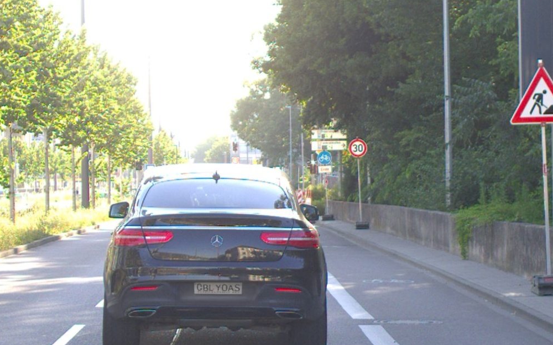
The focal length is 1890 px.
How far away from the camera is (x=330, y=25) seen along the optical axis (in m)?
64.3

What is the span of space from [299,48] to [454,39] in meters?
26.5

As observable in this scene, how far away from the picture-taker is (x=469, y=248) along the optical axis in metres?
37.5

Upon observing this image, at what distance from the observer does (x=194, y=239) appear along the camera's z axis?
1572 centimetres

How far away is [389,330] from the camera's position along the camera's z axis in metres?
20.5

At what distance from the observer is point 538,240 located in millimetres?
28520

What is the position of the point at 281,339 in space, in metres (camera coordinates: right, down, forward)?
(0.05, 1.46, 16.64)

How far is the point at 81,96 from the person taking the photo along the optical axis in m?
62.0

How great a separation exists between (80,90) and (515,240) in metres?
33.2

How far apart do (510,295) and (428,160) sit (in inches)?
1257

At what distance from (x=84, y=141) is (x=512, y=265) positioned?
4302cm

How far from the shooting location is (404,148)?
2458 inches

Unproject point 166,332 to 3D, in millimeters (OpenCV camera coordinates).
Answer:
(-964, 1389, 16550)

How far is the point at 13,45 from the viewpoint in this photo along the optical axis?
42866 mm

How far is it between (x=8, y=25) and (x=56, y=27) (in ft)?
31.3

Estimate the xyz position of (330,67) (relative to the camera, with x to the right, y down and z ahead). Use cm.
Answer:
(188, -364, 6584)

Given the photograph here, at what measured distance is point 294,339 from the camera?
16.6 meters
